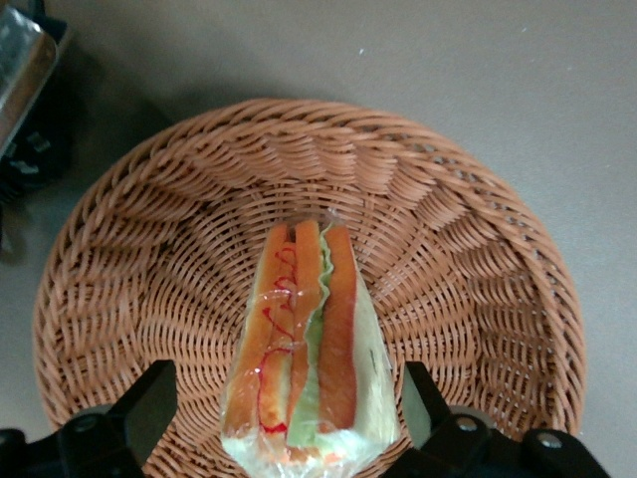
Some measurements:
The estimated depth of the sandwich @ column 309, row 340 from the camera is 145 mm.
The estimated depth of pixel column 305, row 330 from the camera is 149 mm.
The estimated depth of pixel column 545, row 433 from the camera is 98 mm.
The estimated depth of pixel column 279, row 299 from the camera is 165 mm.
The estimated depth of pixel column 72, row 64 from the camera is 229 mm.
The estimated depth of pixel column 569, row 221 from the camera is 230 mm.
